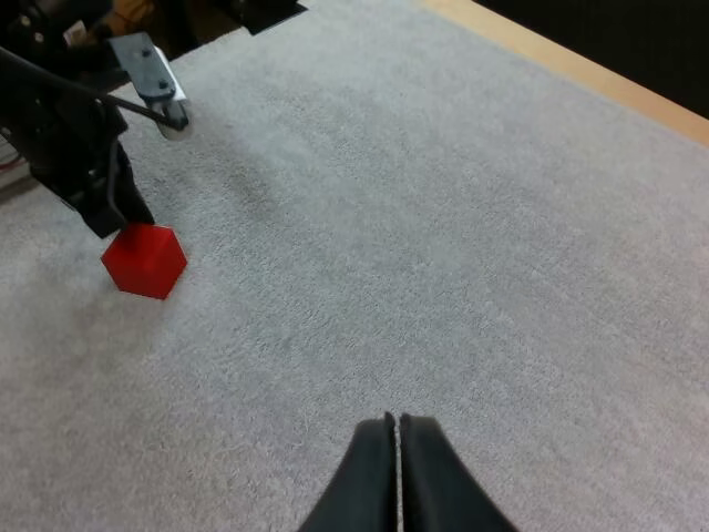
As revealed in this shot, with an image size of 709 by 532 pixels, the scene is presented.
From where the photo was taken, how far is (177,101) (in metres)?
0.43

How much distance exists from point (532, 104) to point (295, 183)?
9.08 inches

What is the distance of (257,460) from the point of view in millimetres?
425

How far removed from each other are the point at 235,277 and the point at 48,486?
0.19 meters

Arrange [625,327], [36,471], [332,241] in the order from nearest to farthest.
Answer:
1. [36,471]
2. [625,327]
3. [332,241]

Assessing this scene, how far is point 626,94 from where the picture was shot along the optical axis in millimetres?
619

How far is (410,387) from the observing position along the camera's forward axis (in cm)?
44.9

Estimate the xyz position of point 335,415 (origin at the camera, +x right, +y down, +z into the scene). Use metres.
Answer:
(-0.018, 0.090, 0.440)

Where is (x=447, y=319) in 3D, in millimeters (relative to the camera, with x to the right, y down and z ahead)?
(60, 31, 481)

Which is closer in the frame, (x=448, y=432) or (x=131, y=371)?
(x=448, y=432)

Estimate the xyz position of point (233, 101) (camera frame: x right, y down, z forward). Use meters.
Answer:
(-0.127, -0.172, 0.663)

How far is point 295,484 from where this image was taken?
16.30 inches

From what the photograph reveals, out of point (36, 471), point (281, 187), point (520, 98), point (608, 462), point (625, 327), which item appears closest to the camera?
point (608, 462)

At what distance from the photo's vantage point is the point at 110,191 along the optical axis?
17.43 inches

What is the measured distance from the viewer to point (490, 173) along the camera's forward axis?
57.0cm

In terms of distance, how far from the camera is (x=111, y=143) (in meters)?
0.44

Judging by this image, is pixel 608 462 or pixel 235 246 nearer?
pixel 608 462

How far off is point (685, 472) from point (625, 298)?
128 millimetres

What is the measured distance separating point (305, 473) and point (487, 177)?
0.950ft

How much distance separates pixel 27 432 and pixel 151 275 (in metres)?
0.13

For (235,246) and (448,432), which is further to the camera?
(235,246)

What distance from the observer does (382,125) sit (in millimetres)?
621

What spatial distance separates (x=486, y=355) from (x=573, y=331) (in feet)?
0.20
